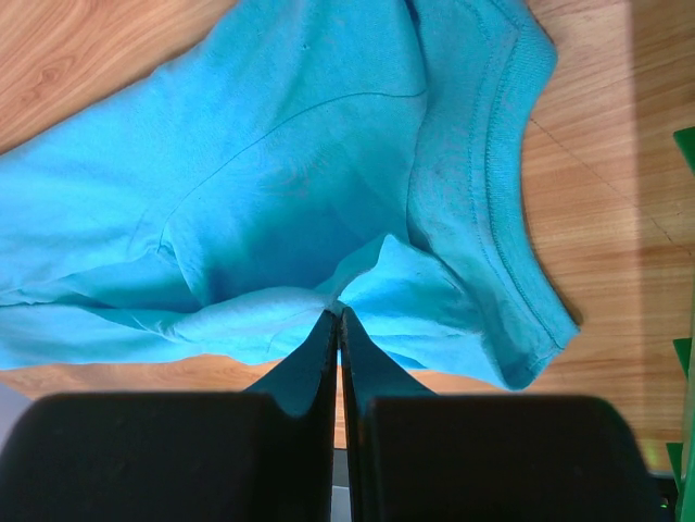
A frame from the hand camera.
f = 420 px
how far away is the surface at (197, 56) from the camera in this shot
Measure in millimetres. ~171mm.
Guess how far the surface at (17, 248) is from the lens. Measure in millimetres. ~331mm.
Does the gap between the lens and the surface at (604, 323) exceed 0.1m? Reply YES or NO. YES.
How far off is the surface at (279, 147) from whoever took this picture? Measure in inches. ~7.6in.
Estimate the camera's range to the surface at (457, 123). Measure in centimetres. ~17.0cm.
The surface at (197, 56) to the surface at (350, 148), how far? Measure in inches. ~2.9in.
